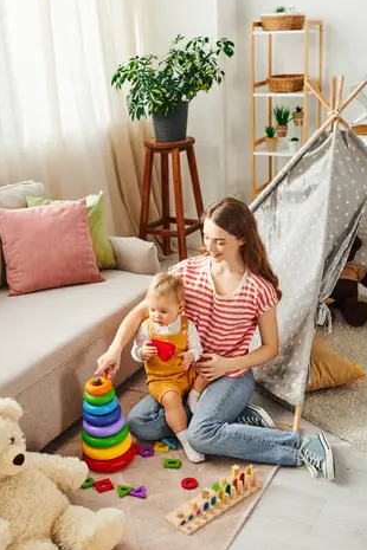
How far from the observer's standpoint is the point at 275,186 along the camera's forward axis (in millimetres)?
2831

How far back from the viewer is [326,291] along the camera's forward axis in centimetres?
277

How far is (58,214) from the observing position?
9.79 ft

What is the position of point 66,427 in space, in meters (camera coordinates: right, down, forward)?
(-0.41, 0.54, 2.61)

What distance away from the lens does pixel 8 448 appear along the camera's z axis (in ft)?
6.73

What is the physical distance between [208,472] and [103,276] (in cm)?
105

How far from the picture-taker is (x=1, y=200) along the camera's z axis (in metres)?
3.03

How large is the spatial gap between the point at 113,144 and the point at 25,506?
101 inches

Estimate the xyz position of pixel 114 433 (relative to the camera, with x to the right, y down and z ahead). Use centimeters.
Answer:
(-23, 52, 242)

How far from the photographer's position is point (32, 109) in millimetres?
3558

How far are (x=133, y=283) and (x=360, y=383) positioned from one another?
0.99m

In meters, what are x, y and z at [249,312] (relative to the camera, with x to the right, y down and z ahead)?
(0.22, 0.13, 2.50)

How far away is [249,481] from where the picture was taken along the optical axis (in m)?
2.28

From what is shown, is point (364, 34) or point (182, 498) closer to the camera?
point (182, 498)

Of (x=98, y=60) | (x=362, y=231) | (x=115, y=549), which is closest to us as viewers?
(x=115, y=549)

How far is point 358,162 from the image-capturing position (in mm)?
2842

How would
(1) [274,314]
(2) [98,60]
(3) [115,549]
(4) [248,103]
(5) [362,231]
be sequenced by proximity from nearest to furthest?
(3) [115,549]
(1) [274,314]
(5) [362,231]
(2) [98,60]
(4) [248,103]

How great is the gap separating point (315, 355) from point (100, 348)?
2.72ft

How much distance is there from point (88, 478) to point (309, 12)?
3211mm

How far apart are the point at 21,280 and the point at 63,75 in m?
1.35

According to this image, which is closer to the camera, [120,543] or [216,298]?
[120,543]

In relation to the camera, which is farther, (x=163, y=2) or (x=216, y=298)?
(x=163, y=2)

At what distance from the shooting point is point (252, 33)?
4.23 m
